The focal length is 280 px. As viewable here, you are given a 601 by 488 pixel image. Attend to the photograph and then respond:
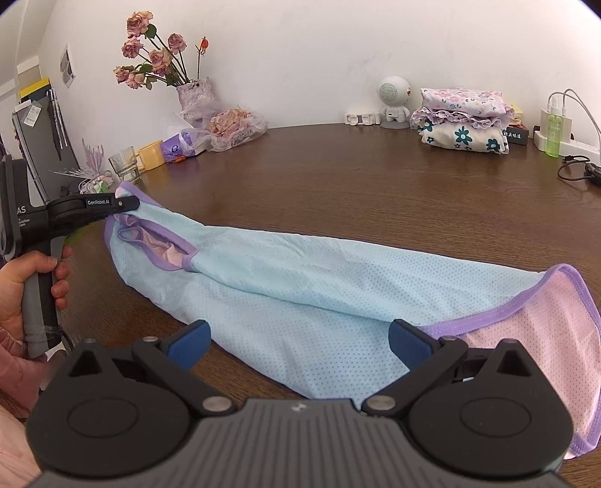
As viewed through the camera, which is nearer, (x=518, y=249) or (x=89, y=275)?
(x=518, y=249)

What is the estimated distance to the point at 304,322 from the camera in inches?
7.79

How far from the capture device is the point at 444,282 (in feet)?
0.653

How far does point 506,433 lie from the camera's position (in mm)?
34

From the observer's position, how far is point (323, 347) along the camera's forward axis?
0.177 meters

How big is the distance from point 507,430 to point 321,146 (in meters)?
0.583

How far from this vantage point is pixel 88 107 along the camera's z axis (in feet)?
4.915

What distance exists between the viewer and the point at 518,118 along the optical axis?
425 millimetres

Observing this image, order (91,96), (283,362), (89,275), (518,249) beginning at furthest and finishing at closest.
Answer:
(91,96)
(89,275)
(518,249)
(283,362)

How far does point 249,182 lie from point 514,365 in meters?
0.459

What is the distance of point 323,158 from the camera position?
1.598ft

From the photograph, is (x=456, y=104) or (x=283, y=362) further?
(x=456, y=104)

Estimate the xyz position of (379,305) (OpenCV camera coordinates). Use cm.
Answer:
(5.5, 3.5, 18.7)

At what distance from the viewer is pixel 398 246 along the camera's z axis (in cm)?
25.1

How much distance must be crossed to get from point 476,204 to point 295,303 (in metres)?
0.242

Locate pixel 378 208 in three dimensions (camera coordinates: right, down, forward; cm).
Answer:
(9.0, -5.2, 31.1)

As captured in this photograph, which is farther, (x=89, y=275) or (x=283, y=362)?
(x=89, y=275)

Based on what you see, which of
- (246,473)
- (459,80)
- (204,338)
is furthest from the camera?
(459,80)

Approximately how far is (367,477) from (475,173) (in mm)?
426

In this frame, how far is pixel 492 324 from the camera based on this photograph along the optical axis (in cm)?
15.8

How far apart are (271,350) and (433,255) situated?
0.153 m

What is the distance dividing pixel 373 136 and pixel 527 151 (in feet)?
1.125

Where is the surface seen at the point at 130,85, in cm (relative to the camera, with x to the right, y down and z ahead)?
(-59.7, -59.8, 71.9)
